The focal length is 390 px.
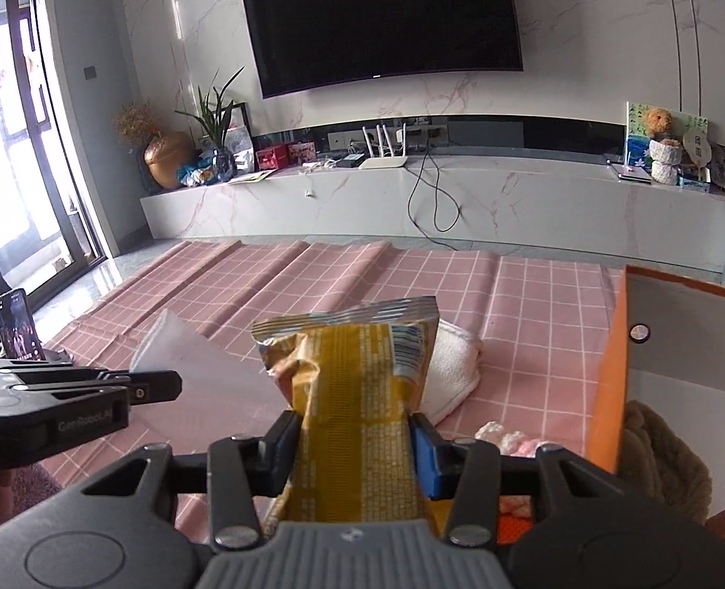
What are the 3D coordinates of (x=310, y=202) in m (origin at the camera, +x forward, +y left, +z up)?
(1.830, 0.241, 0.435)

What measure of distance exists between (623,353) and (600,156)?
1.62 meters

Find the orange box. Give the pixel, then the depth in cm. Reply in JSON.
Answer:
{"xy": [691, 352], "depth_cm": 29.3}

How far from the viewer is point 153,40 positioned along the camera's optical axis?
1.91 metres

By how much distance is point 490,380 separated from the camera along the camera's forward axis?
0.38 meters

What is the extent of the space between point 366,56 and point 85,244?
2323mm

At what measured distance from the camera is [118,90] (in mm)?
2101

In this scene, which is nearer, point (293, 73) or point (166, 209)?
point (293, 73)

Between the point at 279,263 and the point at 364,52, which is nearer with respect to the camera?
the point at 279,263

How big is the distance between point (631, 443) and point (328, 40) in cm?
183.4

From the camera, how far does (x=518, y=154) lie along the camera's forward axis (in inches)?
62.16

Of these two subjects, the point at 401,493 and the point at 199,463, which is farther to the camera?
the point at 401,493

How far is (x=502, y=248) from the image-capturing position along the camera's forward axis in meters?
1.54

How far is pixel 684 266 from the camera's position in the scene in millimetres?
1237

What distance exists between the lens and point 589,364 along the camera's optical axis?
0.37 meters

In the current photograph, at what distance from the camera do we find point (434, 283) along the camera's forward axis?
21.92 inches

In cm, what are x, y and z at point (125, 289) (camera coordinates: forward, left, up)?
(74.0, 50.0, 2.0)

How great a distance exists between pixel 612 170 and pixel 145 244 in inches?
107.73
